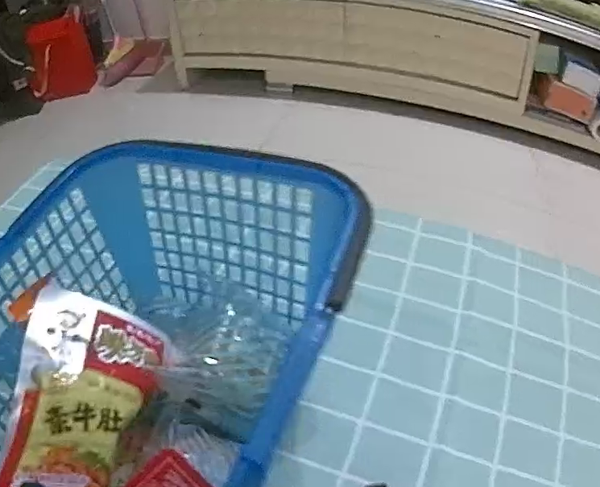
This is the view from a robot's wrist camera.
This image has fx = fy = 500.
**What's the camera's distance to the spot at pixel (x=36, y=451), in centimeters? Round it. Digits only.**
19

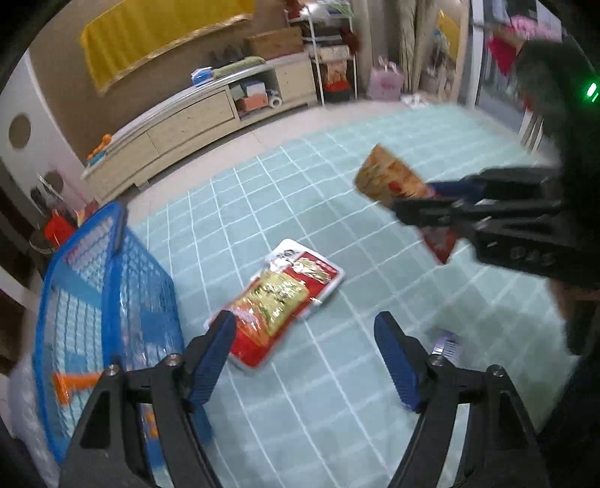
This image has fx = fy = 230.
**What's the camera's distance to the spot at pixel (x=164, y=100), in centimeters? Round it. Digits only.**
106

